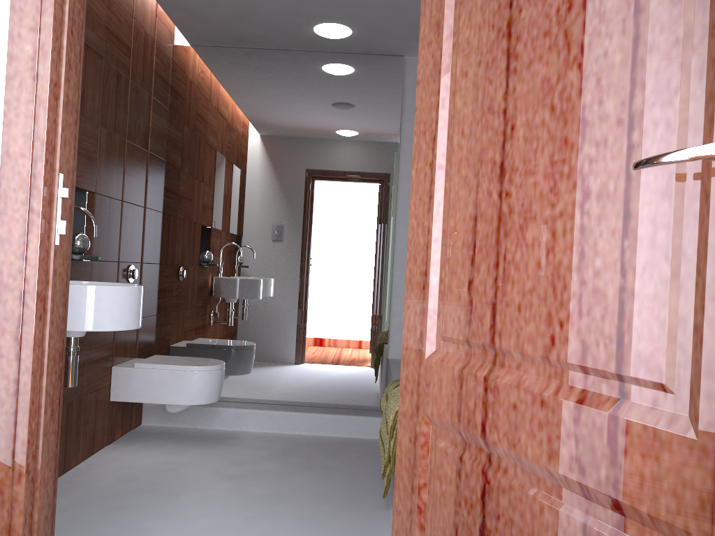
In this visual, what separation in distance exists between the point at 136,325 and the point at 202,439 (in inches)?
49.6

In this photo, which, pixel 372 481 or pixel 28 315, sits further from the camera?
pixel 372 481

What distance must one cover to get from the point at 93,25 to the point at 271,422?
2285 millimetres

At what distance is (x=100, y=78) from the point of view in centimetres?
289

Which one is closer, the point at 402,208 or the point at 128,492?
the point at 128,492

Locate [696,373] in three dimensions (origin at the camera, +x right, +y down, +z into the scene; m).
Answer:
(0.32, 0.10, 0.59)

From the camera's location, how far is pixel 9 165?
114cm

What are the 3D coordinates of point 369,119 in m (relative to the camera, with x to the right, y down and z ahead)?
(0.07, -0.91, 3.82)

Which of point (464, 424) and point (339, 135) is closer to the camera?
point (464, 424)

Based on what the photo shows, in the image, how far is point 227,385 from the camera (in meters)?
3.81

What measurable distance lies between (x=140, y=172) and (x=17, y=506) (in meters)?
2.56

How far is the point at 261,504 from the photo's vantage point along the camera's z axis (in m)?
2.52

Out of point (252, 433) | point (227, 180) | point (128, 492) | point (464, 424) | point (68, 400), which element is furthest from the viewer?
point (227, 180)

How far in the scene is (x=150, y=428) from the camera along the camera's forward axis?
11.7 ft

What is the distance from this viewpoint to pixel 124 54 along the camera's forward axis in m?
3.14

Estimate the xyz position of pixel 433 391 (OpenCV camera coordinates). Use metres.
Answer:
(0.12, 0.20, 1.02)

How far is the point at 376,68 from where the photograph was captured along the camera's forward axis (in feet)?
12.5

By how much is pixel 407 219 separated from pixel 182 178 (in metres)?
1.41

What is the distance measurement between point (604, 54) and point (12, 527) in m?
1.25

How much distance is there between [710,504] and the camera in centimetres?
57

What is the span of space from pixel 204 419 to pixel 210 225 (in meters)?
1.17

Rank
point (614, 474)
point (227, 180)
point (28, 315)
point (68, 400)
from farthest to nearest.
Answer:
point (227, 180) → point (68, 400) → point (28, 315) → point (614, 474)

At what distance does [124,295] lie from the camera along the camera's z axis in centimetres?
232
